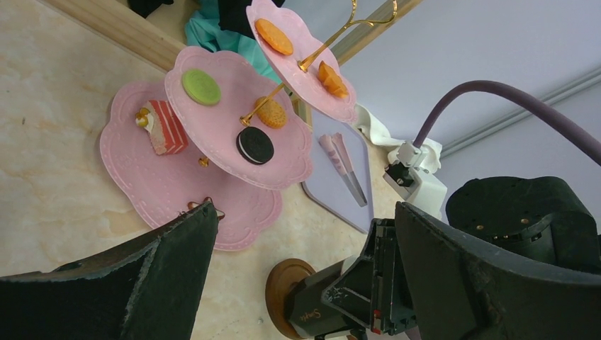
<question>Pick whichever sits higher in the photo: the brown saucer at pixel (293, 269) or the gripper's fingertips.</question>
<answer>In the photo, the gripper's fingertips appear higher than the brown saucer at pixel (293, 269).</answer>
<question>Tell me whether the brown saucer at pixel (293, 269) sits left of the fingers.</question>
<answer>yep</answer>
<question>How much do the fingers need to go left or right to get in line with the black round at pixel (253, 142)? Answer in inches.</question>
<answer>I'd say 2.3in left.</answer>
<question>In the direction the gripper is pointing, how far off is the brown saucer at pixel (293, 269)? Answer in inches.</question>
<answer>Close to 3.8in.</answer>
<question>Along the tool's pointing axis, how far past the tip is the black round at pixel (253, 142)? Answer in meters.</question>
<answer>0.164m more.</answer>
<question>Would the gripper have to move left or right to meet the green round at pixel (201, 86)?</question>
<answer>Left, that's it.</answer>
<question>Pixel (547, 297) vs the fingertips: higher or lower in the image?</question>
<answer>In the image, pixel (547, 297) appears lower than the fingertips.</answer>
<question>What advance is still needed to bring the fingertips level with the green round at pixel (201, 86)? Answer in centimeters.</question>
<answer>Looks like 20.4cm.</answer>
